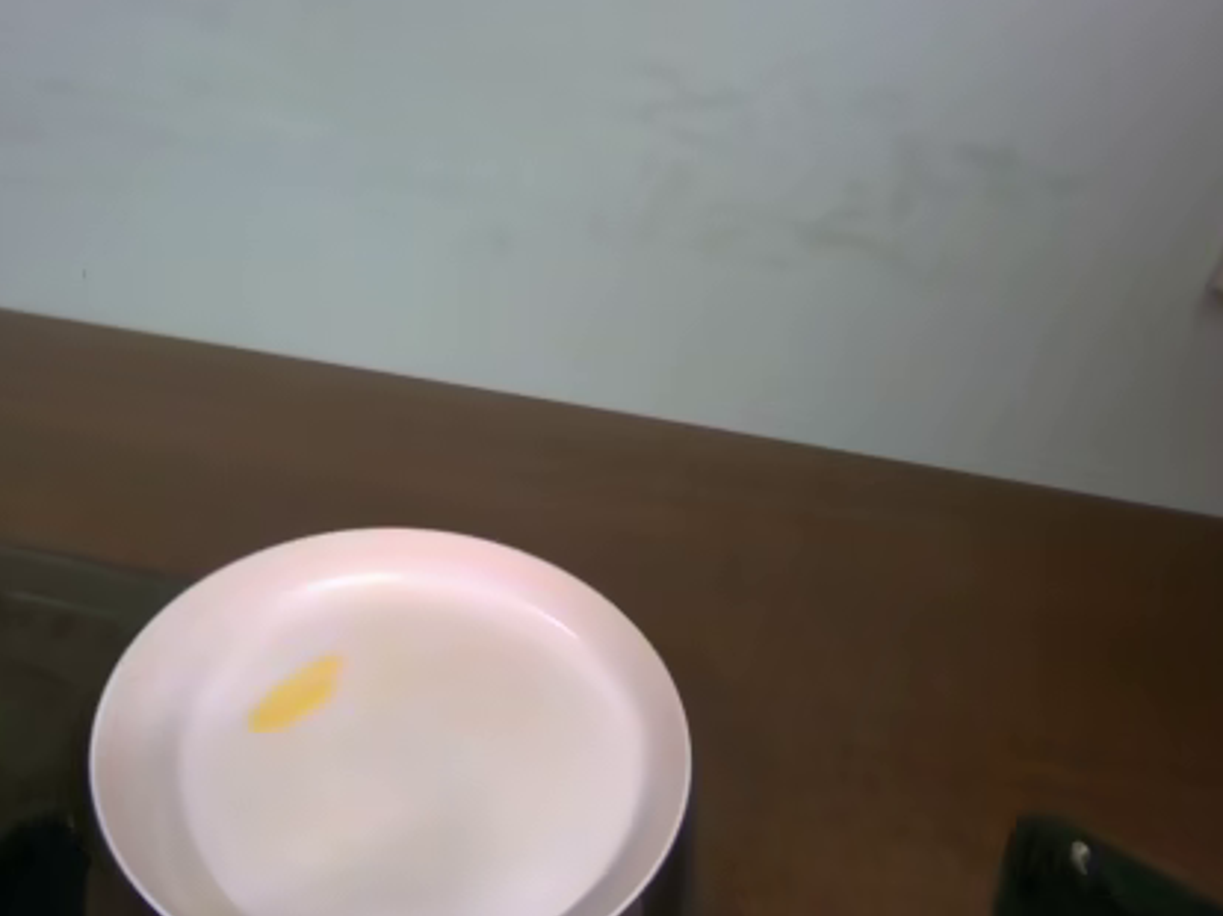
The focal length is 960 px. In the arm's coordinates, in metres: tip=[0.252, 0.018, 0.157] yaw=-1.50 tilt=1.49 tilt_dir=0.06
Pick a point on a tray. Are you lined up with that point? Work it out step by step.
Tray: at (48, 613)
Where the gripper would land if lowered vertically: below the picture
Error right in the picture ~ -0.172 m
Error up in the picture ~ 0.236 m
Picture right, in the arm's axes = (cos(yaw), sin(yaw)) = (cos(-1.50), sin(-1.50)) = (0.071, -0.997)
Picture up, in the arm's axes = (-sin(yaw), cos(yaw)) = (0.997, 0.071)
Move = error right * picture right + error up * picture up = -0.172 * (0.071, -0.997) + 0.236 * (0.997, 0.071) = (0.223, 0.188) m
Goal = tip + move = (0.252, 0.018) + (0.223, 0.188) = (0.475, 0.206) m
Distance to move = sqrt(0.223**2 + 0.188**2) = 0.292 m
Lined up (within 0.02 m)? 0.292 >= 0.02, so no
